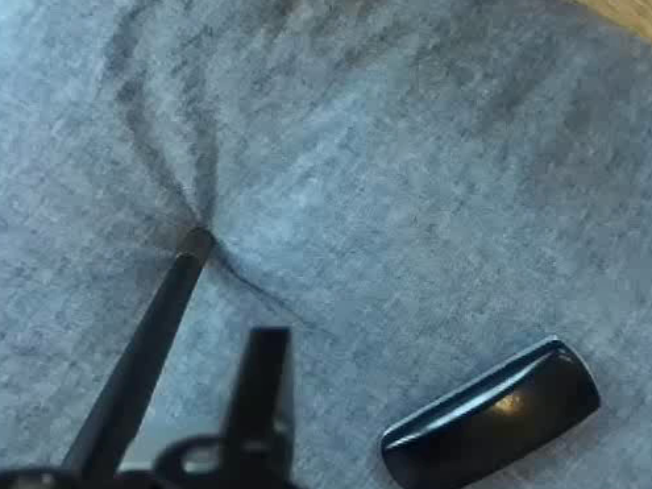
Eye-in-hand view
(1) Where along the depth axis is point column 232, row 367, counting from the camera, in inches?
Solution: It's roughly 27.2 inches from the lens.
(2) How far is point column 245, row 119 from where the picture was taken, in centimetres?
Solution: The camera is 66.4 centimetres from point column 245, row 119.
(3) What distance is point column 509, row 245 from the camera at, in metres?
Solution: The depth is 0.671 metres.
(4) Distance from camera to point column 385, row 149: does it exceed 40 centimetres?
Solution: yes
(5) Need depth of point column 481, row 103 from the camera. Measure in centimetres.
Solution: Estimated at 68.1 centimetres.
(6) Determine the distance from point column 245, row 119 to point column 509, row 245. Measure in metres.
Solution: About 0.202 metres.
